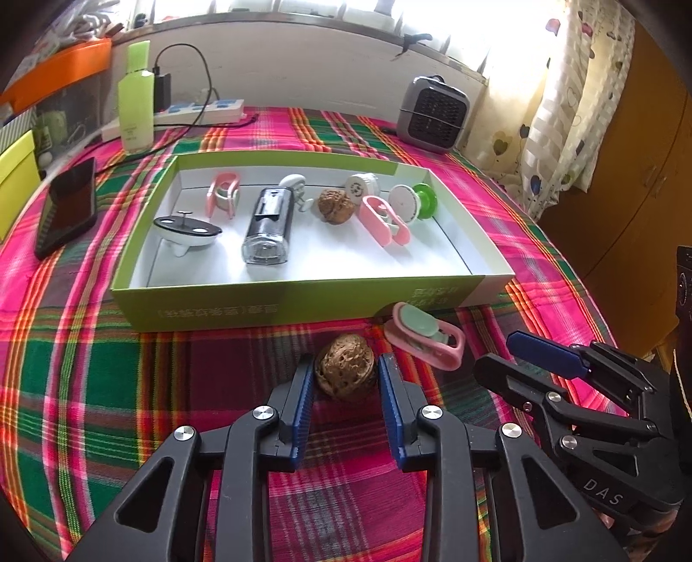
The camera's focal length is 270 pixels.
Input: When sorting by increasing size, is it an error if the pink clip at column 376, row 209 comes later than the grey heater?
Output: yes
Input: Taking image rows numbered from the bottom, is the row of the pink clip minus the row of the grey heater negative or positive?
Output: negative
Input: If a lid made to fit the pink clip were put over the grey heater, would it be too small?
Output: yes
